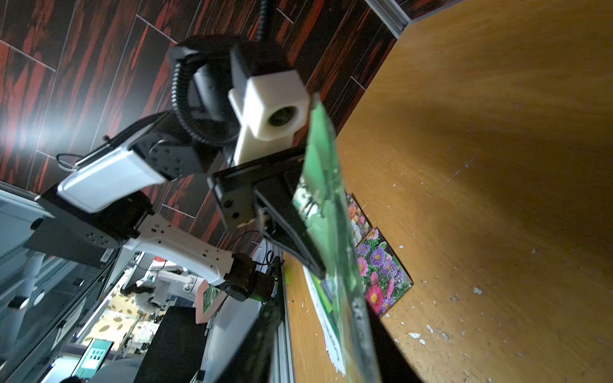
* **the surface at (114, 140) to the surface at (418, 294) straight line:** 420 millimeters
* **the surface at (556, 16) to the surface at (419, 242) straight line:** 308 millimeters
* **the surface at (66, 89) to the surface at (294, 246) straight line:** 842 millimeters
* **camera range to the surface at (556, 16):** 262 millimeters
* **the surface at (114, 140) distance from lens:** 274 millimeters
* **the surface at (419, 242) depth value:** 285 millimeters
